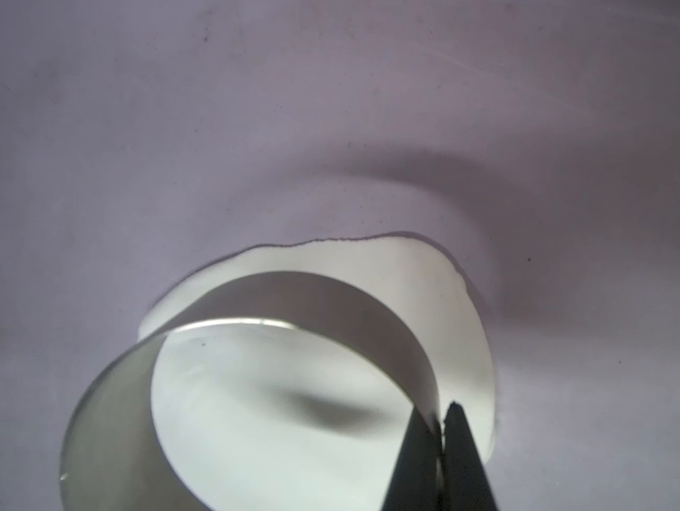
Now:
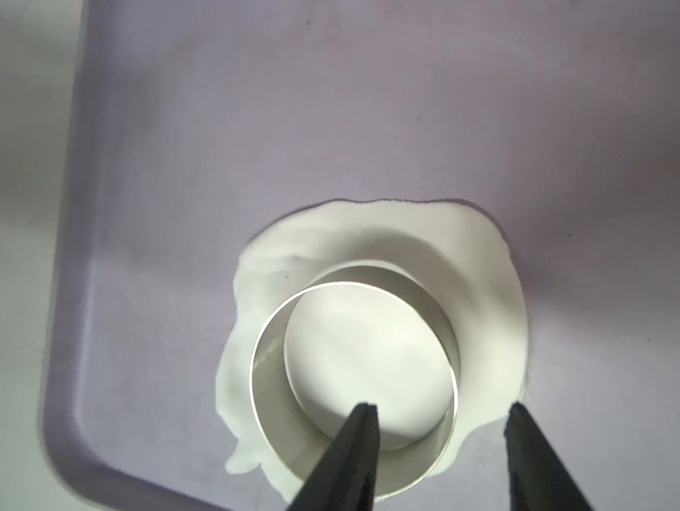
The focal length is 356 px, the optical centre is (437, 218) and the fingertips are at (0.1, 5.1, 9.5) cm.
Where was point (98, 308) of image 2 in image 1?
out of view
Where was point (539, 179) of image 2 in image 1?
[490, 201]
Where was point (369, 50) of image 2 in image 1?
[284, 69]
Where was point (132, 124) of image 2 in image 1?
out of view
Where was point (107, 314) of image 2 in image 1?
out of view
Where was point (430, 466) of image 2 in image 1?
out of view
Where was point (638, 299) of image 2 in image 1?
[603, 320]
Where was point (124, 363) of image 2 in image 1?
out of view
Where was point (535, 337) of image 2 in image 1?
[501, 376]
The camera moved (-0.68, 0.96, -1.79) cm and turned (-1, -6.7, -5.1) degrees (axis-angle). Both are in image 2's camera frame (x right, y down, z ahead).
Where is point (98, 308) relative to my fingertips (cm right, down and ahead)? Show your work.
In image 1: out of view, so can't triangulate
Depth ≈ 17.4 cm
Right of the camera ≈ -16.7 cm
Down from the camera ≈ 4.1 cm
Offset = (right, down, depth) - fingertips = (-16.7, 4.1, 17.4) - (0.1, 5.1, 9.5) = (-16.8, -1.0, 7.9) cm
Between the fingers? no
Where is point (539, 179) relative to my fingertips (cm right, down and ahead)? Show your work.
In image 1: (490, 201)
Lens distortion: small, but non-square pixels can throw off triangulation
Depth ≈ 14.8 cm
Right of the camera = (x - centre x) · depth / focal length = (539 - 437) · 14.8 / 356 = 4.2 cm
Down from the camera = (y - centre y) · depth / focal length = (179 - 218) · 14.8 / 356 = -1.6 cm
Offset = (right, down, depth) - fingertips = (4.2, -1.6, 14.8) - (0.1, 5.1, 9.5) = (4.1, -6.7, 5.3) cm
Between the fingers? no
